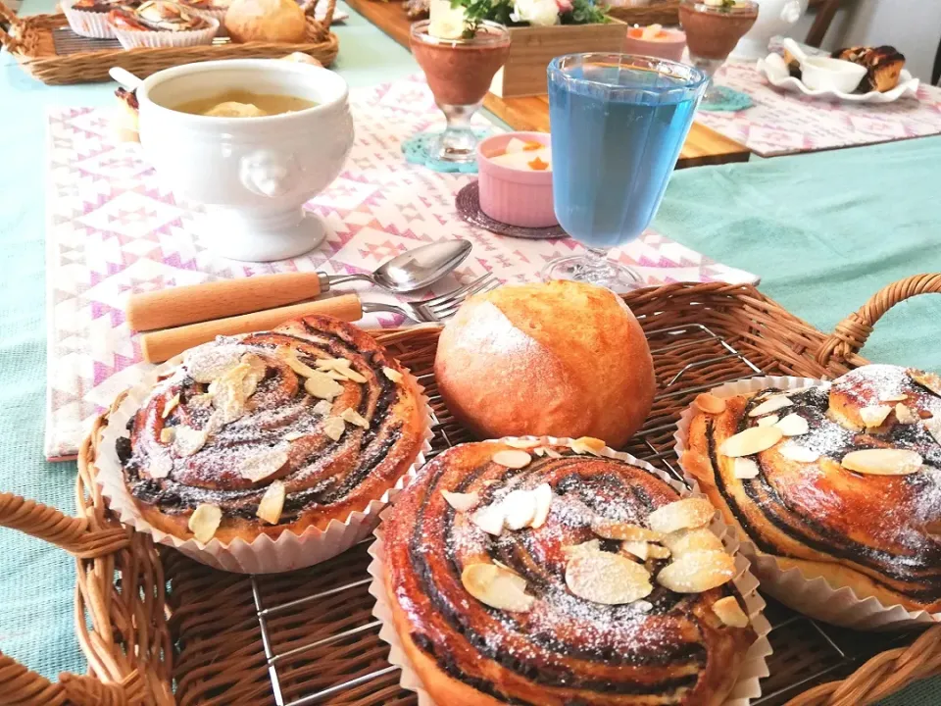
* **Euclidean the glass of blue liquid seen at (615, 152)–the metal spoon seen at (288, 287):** 18.5 centimetres.
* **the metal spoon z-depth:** 52.3 centimetres.
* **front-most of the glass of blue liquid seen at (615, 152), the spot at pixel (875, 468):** The spot at pixel (875, 468).
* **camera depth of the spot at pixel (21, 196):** 65.1 centimetres.
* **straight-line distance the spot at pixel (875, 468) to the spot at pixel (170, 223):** 42.3 centimetres.
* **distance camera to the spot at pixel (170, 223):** 61.7 centimetres.
